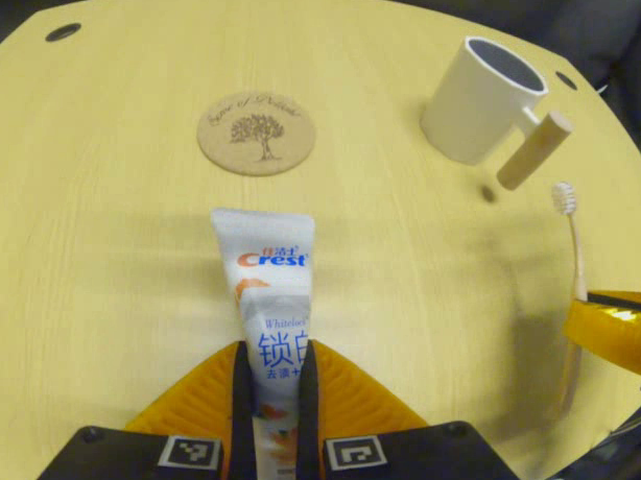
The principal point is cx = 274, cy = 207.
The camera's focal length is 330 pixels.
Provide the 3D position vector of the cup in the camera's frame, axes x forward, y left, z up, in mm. (199, -162, 105)
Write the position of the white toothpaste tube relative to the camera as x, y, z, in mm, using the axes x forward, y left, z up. (132, 5, -11)
